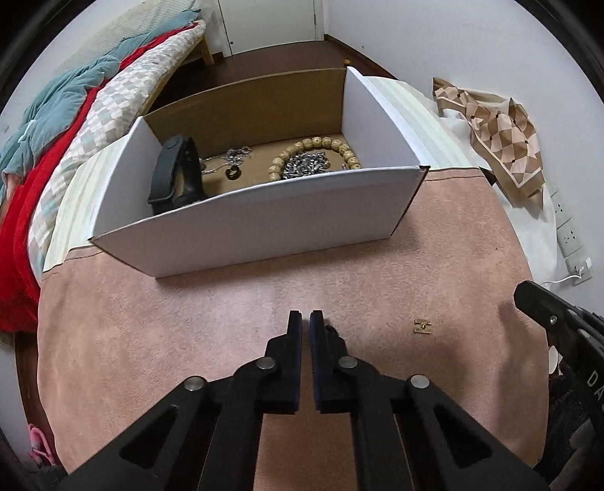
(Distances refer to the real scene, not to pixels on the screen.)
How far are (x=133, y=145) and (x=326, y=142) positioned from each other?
15.8 centimetres

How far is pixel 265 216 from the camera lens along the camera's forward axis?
10.4 centimetres

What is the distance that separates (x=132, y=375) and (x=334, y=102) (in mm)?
270

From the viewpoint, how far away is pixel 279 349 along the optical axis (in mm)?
91

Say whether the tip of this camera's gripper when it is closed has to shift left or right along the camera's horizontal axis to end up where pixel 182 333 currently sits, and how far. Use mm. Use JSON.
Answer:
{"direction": "left", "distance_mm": 81}

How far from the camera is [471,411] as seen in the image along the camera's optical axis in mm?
99

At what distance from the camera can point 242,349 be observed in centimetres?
12.9

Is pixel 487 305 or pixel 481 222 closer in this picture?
pixel 487 305

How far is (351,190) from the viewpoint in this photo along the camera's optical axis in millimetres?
97

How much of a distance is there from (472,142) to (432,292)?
69.9 centimetres

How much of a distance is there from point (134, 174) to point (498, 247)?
0.955 feet

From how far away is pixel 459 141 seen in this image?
19.3cm

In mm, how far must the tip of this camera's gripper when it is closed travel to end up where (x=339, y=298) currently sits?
25

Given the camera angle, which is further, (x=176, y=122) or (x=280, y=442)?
(x=176, y=122)

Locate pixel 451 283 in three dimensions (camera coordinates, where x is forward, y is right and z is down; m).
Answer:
(0.136, 0.102, 0.019)

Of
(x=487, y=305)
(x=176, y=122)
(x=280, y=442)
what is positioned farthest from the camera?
(x=176, y=122)

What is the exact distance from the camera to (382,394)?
61 millimetres

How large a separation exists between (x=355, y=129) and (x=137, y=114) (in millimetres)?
558

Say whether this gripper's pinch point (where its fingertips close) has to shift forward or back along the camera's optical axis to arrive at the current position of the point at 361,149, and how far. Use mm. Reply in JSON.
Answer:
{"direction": "forward", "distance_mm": 29}

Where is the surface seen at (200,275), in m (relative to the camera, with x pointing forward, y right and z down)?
(0.149, -0.072, 0.013)

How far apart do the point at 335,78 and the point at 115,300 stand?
254 millimetres

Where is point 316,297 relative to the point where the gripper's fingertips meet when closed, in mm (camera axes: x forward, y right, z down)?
(9, 8, -10)

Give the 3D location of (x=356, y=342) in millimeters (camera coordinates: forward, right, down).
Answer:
(127, 31, 51)

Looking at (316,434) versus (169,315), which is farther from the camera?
(169,315)

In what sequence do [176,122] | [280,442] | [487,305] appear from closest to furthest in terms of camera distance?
[280,442], [487,305], [176,122]

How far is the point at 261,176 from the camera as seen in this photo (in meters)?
0.178

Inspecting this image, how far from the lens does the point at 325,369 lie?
0.255 feet
